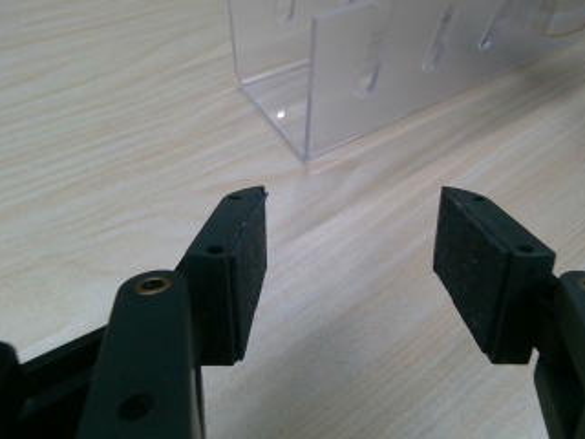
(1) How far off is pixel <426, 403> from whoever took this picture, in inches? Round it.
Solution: 5 in
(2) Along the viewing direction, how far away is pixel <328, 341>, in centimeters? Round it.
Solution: 13 cm
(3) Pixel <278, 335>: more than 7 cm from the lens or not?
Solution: Yes
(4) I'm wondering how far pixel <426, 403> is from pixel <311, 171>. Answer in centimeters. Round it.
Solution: 10 cm
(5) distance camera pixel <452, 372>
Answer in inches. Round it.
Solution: 5 in
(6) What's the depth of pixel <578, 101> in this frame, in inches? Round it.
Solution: 8 in
